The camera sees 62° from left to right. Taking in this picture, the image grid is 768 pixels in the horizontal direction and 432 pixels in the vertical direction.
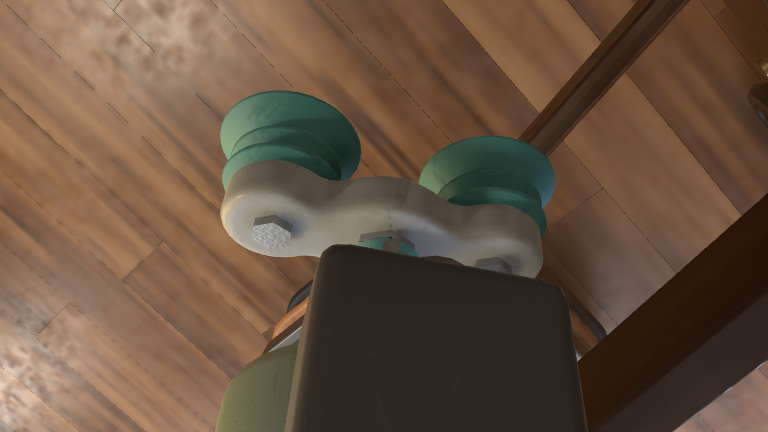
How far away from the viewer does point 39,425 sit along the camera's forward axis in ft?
4.57

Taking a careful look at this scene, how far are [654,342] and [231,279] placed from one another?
108.5 cm

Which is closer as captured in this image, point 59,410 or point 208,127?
point 208,127

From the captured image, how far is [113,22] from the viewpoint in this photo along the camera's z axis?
1.01 m

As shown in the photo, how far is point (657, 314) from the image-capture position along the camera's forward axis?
14.2cm

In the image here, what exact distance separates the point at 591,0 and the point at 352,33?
1.121 feet

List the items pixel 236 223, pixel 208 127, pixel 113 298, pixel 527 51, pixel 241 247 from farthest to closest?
pixel 113 298, pixel 241 247, pixel 208 127, pixel 527 51, pixel 236 223

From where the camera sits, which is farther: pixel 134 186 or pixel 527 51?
pixel 134 186

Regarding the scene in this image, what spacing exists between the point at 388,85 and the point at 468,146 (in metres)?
0.85

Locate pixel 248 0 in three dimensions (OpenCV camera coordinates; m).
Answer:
(-0.203, -0.322, 0.963)

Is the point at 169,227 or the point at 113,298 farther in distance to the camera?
the point at 113,298

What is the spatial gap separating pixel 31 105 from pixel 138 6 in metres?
0.27

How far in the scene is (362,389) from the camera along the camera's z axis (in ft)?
0.21

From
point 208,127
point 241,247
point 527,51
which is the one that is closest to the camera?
point 527,51

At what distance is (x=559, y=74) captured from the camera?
0.94 meters

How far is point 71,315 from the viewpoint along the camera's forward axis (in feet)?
4.12

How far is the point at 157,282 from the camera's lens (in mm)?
1193

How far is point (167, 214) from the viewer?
1132 millimetres

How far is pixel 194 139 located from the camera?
1.07 m

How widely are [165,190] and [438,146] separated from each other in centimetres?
47.9

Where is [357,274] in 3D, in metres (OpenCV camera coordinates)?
(-0.003, 0.007, 0.074)

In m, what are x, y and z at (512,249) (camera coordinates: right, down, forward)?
(0.027, 0.007, 0.136)

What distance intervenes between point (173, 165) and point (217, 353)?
38.1 centimetres
